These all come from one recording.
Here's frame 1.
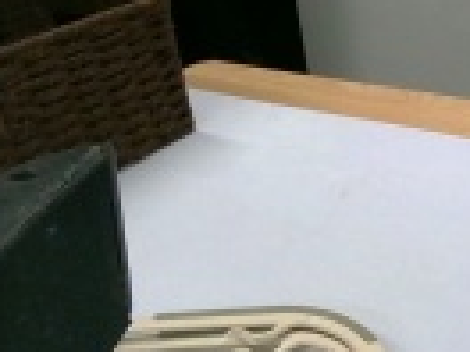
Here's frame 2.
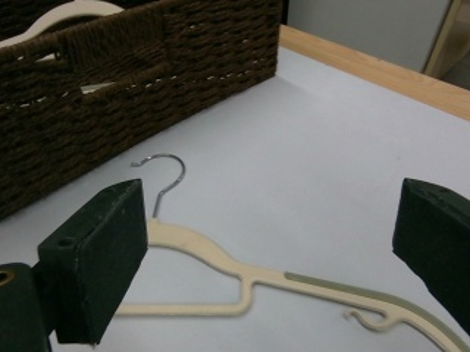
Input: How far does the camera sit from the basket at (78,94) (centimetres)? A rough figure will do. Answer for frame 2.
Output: Roughly 25 centimetres from the viewpoint.
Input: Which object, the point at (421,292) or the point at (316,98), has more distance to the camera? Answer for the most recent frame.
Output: The point at (316,98), it's more distant.
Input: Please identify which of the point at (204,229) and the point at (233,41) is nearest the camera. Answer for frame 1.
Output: The point at (204,229) is nearer.
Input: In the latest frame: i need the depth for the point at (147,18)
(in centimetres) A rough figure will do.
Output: Estimated at 25 centimetres.
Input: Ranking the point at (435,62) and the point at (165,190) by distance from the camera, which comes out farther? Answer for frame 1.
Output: The point at (435,62), it's more distant.
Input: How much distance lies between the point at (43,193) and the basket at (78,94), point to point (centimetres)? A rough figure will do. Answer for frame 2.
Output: Roughly 9 centimetres in a straight line.
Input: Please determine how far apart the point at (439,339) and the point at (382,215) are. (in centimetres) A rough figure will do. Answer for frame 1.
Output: I'd say 12 centimetres.
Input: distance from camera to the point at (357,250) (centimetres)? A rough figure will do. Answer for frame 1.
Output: The camera is 45 centimetres from the point at (357,250).
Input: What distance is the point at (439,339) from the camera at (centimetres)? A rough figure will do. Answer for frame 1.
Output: I'd estimate 37 centimetres.
